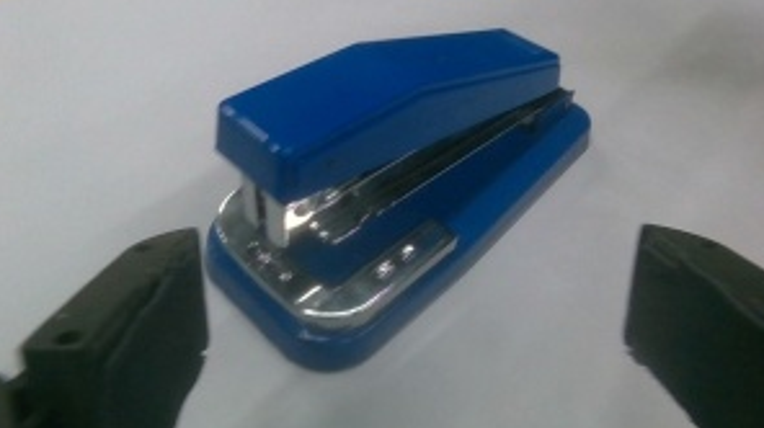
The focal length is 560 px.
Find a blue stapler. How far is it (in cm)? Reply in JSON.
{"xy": [401, 143], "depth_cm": 12.9}
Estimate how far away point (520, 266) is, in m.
0.162
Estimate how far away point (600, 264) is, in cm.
16.4
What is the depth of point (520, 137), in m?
0.180
